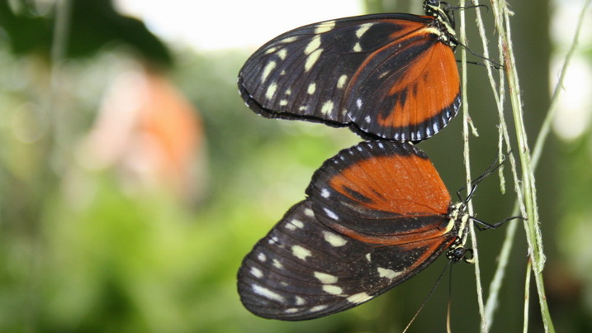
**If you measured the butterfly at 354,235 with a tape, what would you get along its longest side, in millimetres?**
40 millimetres

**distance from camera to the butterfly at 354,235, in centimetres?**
18.7 centimetres

